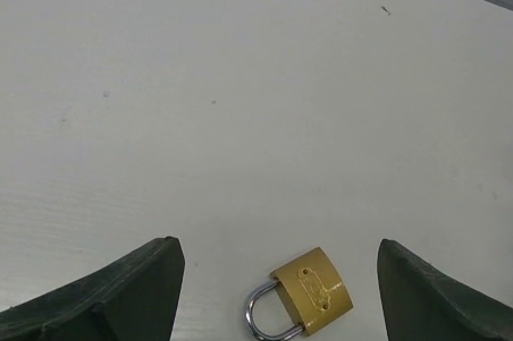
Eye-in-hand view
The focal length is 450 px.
Quick check: width of the small brass padlock? -> 46 millimeters
Determine the length of the small brass padlock. -> 69 millimeters
